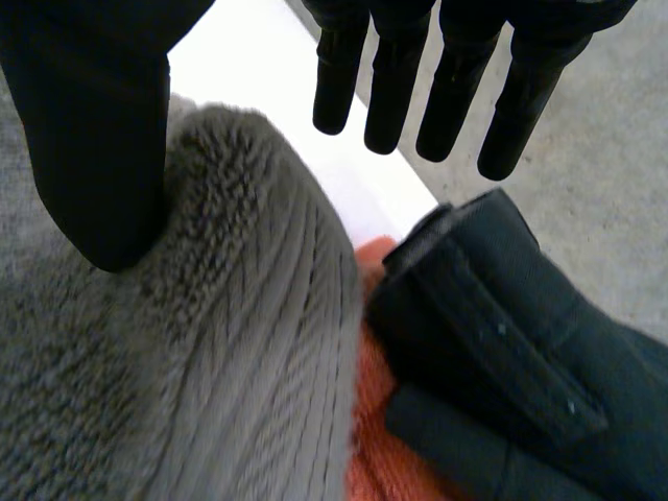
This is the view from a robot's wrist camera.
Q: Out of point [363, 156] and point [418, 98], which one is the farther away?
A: Point [418, 98] is more distant.
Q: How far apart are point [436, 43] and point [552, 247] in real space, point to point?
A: About 26 cm, straight-line.
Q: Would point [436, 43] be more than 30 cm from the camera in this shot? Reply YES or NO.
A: YES
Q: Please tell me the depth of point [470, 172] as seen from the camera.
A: Approximately 48 cm.
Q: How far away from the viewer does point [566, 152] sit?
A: About 43 cm from the camera.
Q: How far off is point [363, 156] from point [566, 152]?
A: My estimate is 21 cm.
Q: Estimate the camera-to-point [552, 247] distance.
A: Somewhere near 46 cm.
